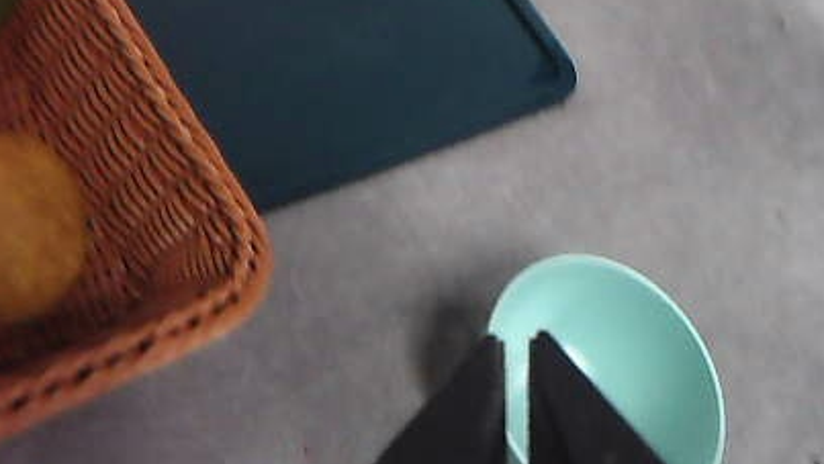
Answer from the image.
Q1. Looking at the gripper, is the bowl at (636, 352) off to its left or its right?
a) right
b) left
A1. a)

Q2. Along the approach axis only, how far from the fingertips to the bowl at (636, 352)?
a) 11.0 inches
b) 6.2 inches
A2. a)

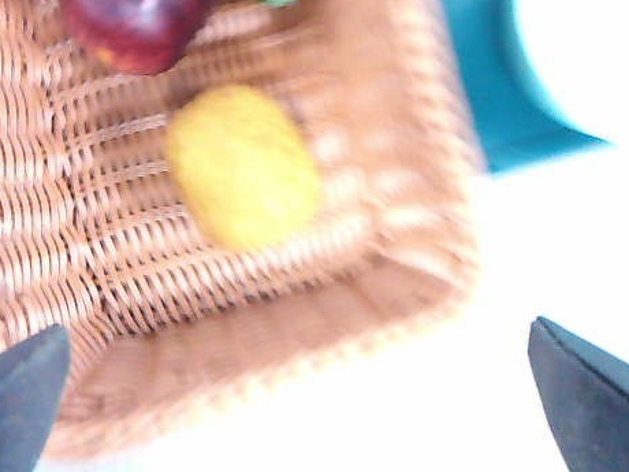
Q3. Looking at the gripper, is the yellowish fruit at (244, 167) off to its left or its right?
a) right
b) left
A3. b)

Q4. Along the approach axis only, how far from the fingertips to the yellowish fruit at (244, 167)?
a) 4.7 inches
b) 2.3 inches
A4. a)

